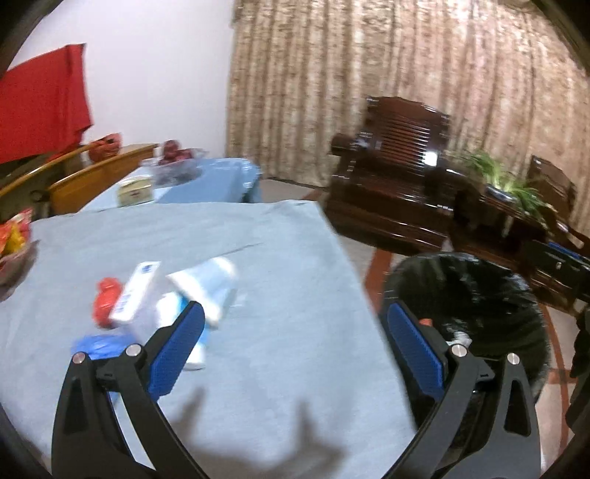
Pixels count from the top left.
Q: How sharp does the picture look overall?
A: The picture is slightly soft and blurry, so fine details are hard to make out.
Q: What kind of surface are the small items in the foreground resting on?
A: A table with a pale blue-grey cloth
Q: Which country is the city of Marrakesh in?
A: Marrakesh is in Morocco.
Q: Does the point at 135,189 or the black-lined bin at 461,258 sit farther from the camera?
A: The point at 135,189, by depth.
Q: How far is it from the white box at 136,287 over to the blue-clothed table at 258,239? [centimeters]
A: About 24.4 centimetres apart.
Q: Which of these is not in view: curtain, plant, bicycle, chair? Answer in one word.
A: Bicycle
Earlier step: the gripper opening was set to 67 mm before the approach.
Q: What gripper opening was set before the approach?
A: 67 mm
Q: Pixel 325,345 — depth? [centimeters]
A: Maybe 24.2 centimetres.
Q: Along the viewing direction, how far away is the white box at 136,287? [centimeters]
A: The depth is 22.0 centimetres.
